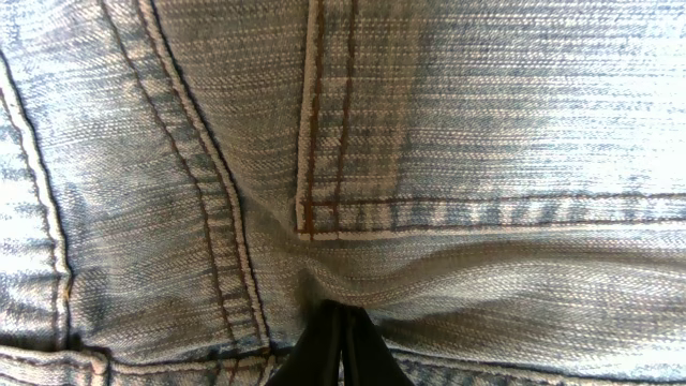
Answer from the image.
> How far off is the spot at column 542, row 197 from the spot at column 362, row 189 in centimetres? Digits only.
4.5
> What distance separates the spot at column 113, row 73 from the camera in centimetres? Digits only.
7.8
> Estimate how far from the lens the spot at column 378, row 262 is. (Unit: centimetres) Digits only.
9.1
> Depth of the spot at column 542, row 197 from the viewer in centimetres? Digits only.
8.6
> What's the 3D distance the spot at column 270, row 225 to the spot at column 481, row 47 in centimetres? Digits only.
6.5
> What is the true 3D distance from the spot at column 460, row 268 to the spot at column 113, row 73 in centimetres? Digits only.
9.5
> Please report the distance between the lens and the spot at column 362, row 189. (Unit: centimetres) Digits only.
8.5
